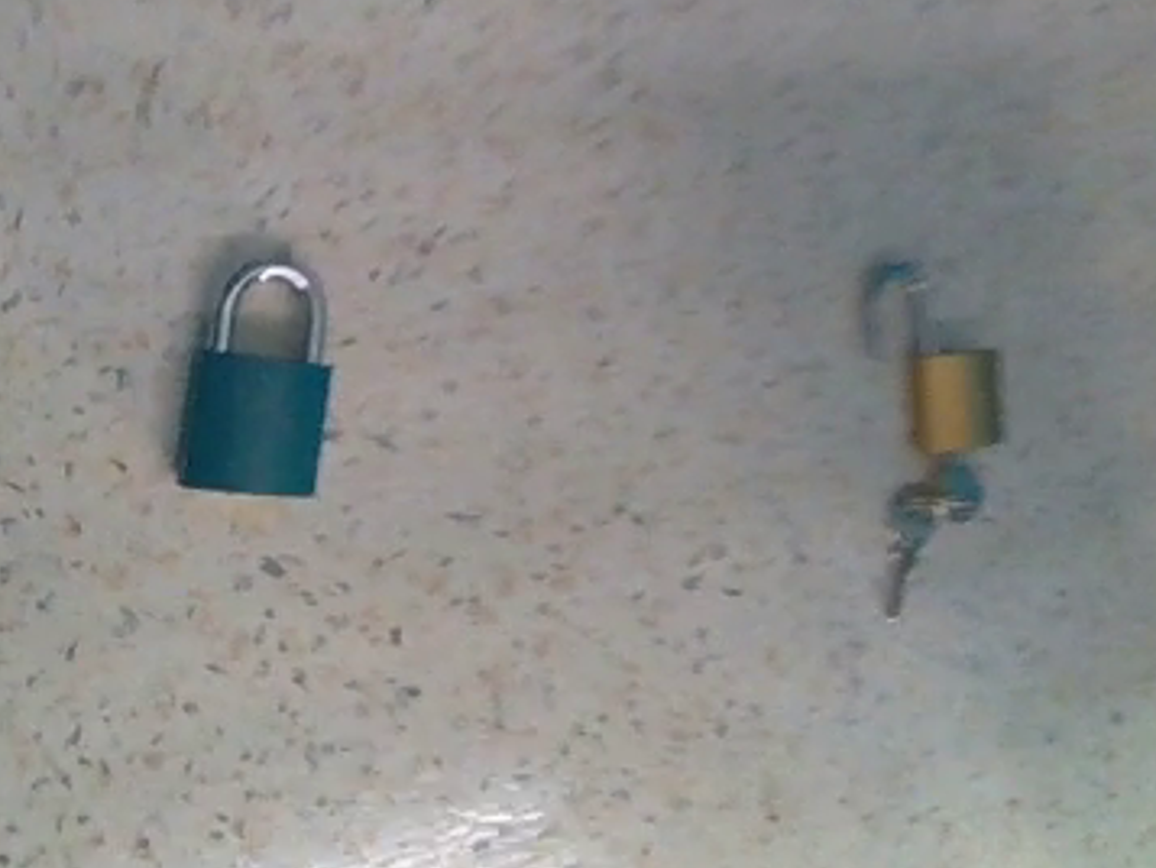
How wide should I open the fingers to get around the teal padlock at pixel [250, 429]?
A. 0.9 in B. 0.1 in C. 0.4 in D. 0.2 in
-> A
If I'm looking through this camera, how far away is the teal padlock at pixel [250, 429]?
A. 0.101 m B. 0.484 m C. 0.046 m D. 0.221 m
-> D
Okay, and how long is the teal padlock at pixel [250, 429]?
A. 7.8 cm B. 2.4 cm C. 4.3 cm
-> C
